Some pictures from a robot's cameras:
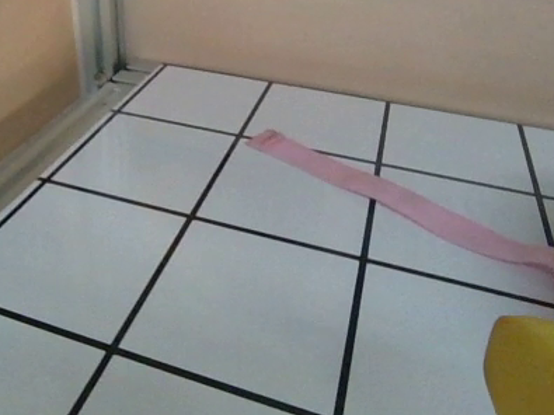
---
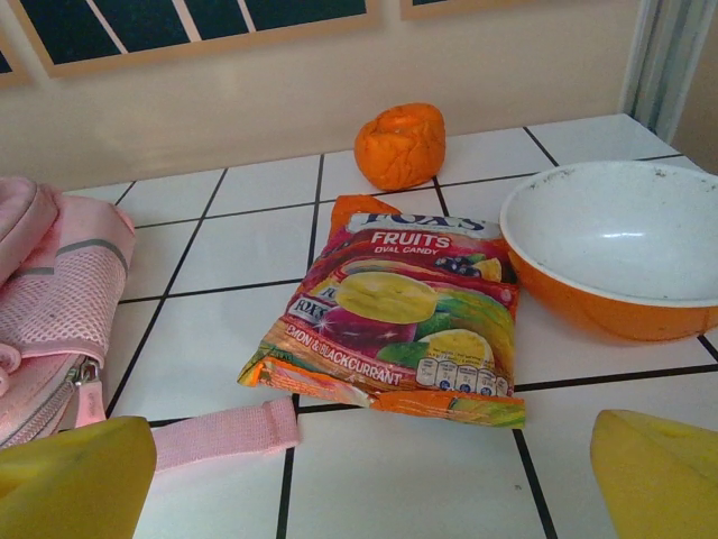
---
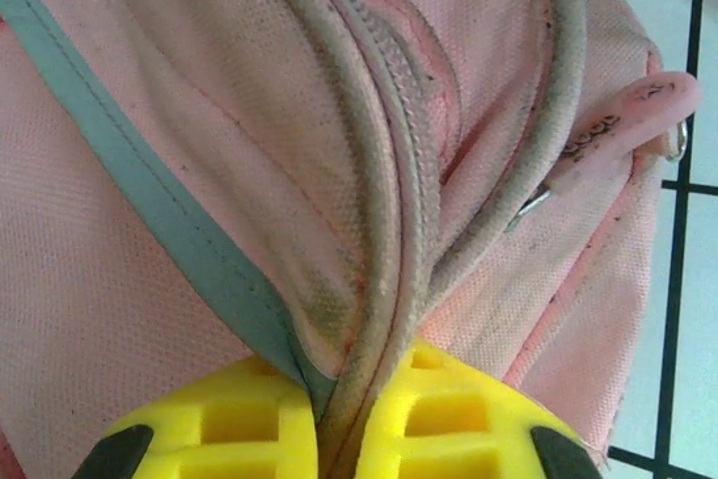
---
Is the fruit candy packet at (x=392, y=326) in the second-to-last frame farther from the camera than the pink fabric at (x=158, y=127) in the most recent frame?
yes

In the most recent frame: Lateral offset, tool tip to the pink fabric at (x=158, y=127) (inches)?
left 1.1in

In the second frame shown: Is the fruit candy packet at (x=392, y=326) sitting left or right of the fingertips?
right

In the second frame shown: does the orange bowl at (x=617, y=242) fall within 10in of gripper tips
yes

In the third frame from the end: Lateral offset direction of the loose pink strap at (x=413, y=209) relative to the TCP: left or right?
right

